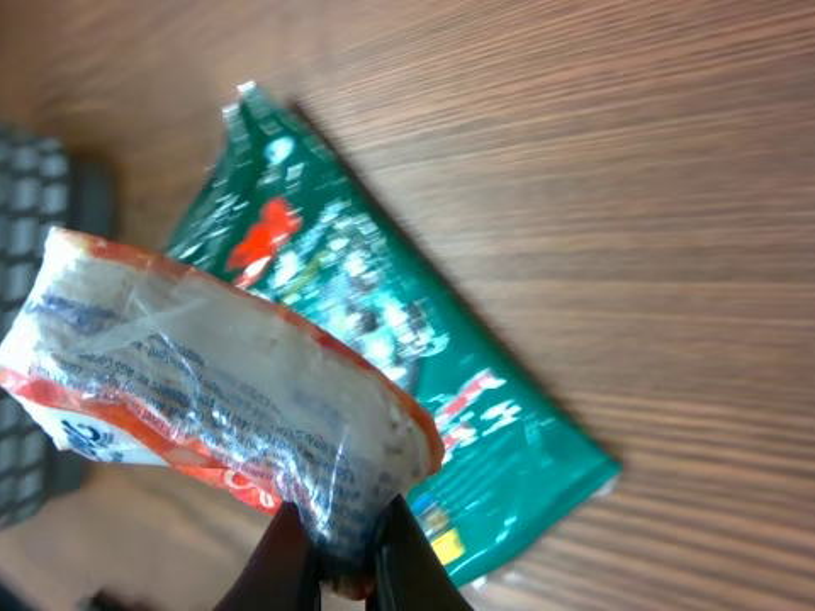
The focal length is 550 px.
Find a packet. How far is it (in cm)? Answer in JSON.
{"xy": [165, 370], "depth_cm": 8.5}
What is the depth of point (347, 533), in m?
0.078
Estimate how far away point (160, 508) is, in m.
0.436
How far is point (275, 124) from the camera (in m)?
0.338
